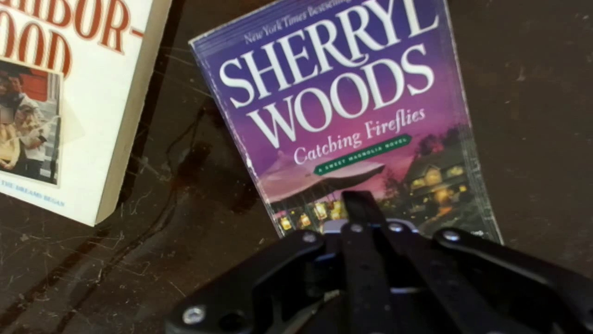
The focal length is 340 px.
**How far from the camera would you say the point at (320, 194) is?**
16.5 cm

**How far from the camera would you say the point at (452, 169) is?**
15.9 cm

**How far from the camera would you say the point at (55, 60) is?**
15.5 cm

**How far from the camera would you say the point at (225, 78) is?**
14.7 cm

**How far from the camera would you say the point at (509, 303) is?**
10.4 cm

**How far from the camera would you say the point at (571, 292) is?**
9.2 cm

